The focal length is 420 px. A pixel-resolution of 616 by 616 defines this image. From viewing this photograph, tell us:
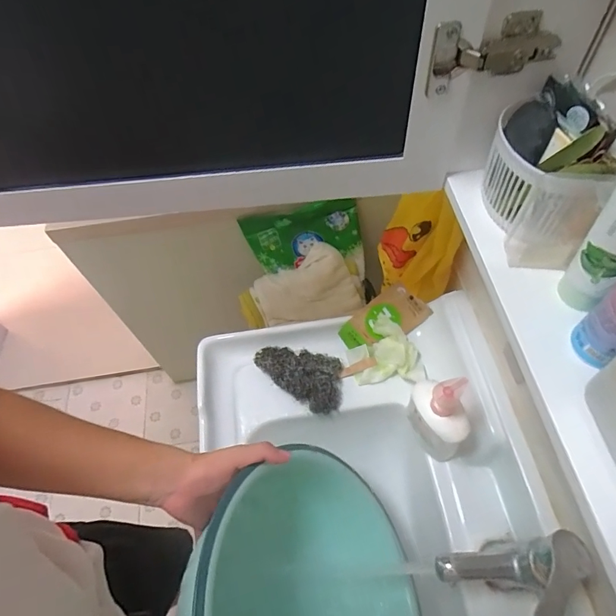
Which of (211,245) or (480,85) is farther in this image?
(211,245)

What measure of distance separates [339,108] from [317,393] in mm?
434

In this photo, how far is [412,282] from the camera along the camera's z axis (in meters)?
0.785

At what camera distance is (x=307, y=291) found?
976mm

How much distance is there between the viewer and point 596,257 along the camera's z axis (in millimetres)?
334

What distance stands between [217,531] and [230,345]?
0.359 m

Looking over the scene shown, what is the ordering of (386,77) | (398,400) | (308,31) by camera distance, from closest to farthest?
(308,31)
(386,77)
(398,400)

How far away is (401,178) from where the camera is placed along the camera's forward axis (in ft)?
1.540

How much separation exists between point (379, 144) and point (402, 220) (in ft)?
1.012

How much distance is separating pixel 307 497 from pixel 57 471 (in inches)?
11.70

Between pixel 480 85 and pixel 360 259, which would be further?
pixel 360 259

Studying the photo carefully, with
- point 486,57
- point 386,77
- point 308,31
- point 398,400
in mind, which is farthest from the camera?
point 398,400

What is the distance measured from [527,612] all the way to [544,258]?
18.57 inches

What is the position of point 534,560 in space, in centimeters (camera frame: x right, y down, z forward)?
(24.3, 27.1, 45.5)

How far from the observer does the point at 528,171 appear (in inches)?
14.04

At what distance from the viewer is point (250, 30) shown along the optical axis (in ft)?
0.830

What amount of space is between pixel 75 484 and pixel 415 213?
626mm

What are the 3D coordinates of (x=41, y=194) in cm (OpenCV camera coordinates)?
(-28.6, -12.2, 45.5)

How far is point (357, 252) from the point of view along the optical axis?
3.284ft

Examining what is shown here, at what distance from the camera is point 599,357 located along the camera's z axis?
335 mm

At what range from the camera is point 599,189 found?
0.331 meters

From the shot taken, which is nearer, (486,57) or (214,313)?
(486,57)

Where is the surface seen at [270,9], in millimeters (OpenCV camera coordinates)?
(-21, -167, 237)
